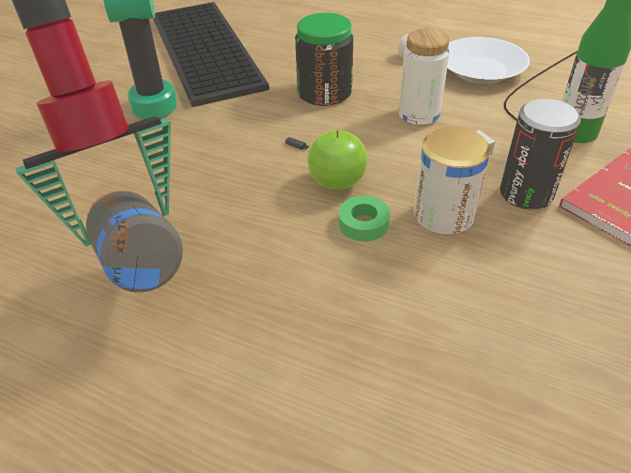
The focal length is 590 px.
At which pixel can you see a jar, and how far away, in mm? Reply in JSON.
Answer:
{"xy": [423, 76], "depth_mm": 824}

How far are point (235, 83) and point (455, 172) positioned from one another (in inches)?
17.80

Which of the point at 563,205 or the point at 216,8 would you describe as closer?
the point at 563,205

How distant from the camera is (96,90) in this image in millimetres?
521

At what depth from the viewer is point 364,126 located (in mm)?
888

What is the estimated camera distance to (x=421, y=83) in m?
0.832

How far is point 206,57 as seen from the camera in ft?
3.352

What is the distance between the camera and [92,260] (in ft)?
2.287

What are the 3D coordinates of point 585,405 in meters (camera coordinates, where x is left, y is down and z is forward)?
(-0.247, 0.155, 0.554)

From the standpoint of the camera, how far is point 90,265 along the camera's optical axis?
0.691m

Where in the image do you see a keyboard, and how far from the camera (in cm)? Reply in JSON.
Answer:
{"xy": [207, 54], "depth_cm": 102.8}

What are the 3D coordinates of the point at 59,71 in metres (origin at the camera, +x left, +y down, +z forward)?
(0.226, -0.145, 0.513)

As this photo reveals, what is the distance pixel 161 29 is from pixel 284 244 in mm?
623

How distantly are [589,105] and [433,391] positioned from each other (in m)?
0.474

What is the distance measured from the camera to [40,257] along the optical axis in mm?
702

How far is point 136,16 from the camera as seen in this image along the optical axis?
31.94 inches

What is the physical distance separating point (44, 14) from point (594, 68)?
649 mm

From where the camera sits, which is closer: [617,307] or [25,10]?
[25,10]
